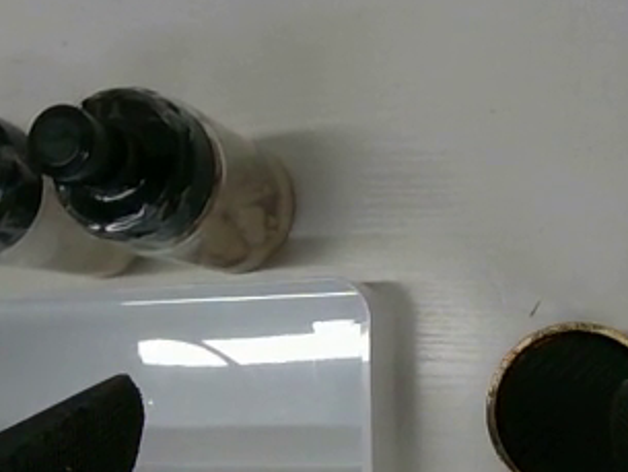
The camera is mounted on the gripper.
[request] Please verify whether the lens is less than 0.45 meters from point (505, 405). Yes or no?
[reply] Yes
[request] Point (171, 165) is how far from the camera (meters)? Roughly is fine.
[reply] 0.30 meters
